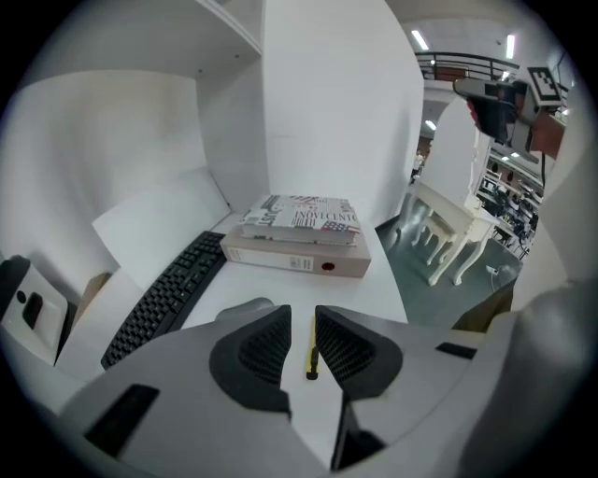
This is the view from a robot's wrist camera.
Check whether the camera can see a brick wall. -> No.
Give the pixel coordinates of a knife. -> (312, 356)
